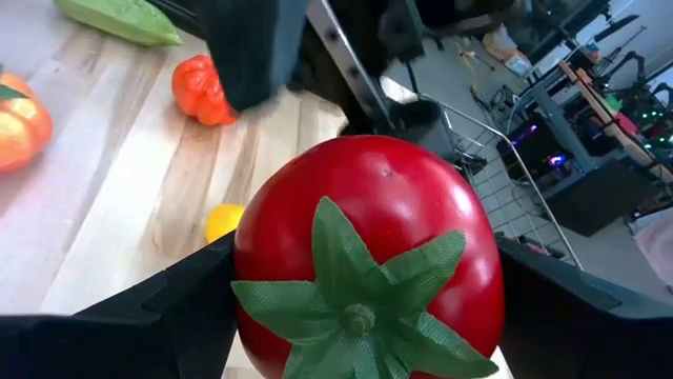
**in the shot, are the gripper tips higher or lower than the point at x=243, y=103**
In the shot, the gripper tips appear lower than the point at x=243, y=103.

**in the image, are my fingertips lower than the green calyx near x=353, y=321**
No.

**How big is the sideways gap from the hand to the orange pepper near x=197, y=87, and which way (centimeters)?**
Estimate: 15.6 cm left.

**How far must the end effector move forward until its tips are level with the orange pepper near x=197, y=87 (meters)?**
0.275 m in the pointing direction.

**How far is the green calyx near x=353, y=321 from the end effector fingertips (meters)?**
My estimate: 0.043 m.

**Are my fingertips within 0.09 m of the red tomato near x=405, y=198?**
yes

